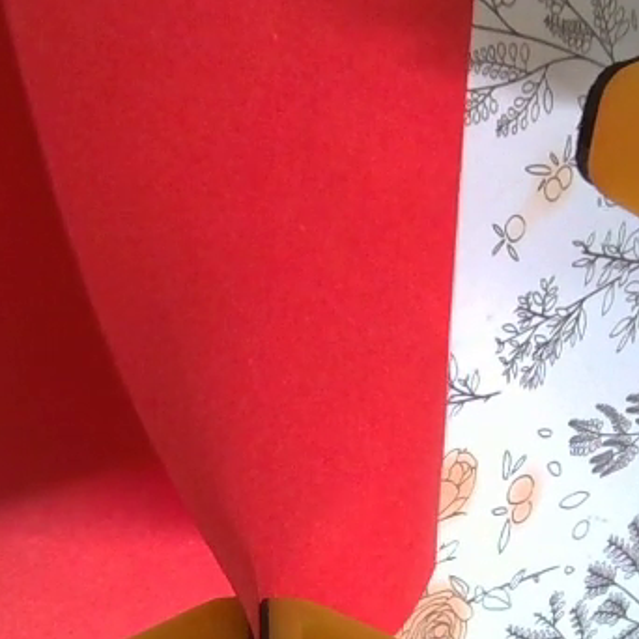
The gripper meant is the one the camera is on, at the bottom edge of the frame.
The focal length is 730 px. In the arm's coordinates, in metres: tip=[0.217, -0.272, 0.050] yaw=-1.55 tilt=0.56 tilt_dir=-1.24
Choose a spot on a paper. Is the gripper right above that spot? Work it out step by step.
Paper: pixel (240, 197)
Going straight down, the gripper lands at: (150, 522)
Offset right in the picture ~ 0.017 m
Offset up in the picture ~ 0.053 m
Picture right, in the arm's axes = (cos(yaw), sin(yaw)) = (cos(-1.55), sin(-1.55)) = (0.021, -1.000)
Picture up, in the arm's axes = (-sin(yaw), cos(yaw)) = (1.000, 0.021)
Move = offset right * picture right + offset up * picture up = 0.017 * (0.021, -1.000) + 0.053 * (1.000, 0.021) = (0.053, -0.016) m
New position = tip + move = (0.217, -0.272) + (0.053, -0.016) = (0.270, -0.288) m
Length of the move = sqrt(0.053**2 + (-0.016)**2) = 0.055 m
Lined up (within 0.02 m)? 0.055 >= 0.02, so no
